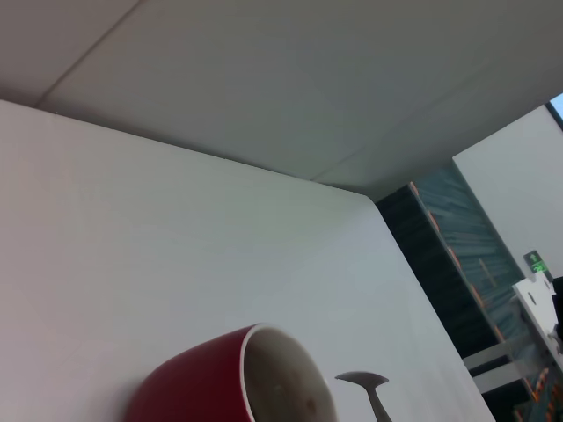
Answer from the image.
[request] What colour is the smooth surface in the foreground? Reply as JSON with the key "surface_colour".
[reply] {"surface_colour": "white"}
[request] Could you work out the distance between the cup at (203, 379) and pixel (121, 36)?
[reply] I'd say 0.221 m.
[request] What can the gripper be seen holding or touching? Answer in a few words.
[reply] Can't tell; no gripper visible
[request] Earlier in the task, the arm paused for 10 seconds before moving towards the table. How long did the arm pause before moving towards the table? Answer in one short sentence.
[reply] The arm paused for 10 seconds.
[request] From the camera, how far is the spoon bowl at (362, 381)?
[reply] Roughly 0.530 m.
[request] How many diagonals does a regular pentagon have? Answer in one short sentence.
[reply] A regular pentagon has five diagonals.
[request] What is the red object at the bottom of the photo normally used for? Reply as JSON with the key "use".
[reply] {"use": "holding drinks"}
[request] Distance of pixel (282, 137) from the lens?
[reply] Its depth is about 0.577 m.
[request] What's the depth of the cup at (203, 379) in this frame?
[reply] 0.252 m or so.
